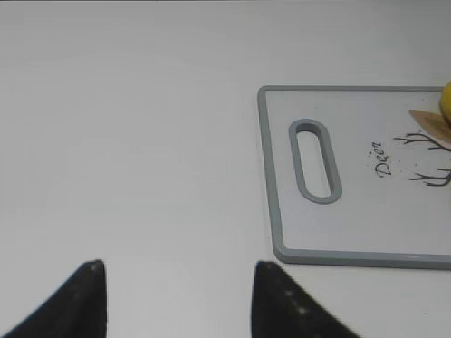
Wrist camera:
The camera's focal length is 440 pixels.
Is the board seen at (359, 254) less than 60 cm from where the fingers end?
yep
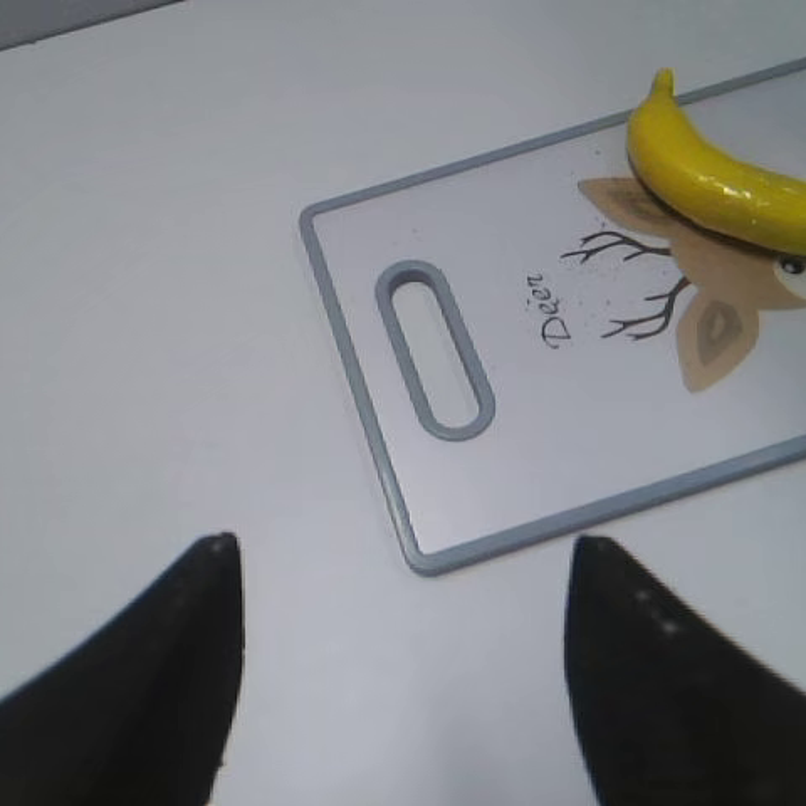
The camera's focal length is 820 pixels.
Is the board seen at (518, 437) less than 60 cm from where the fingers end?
yep
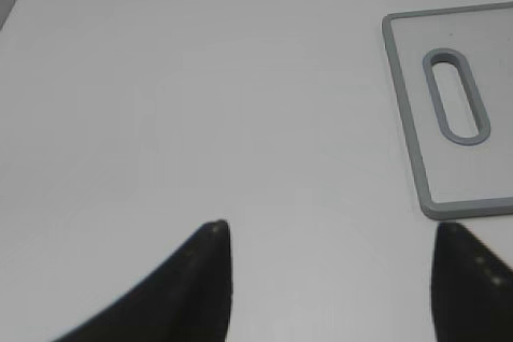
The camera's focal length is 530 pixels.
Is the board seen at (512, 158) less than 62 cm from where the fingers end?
yep
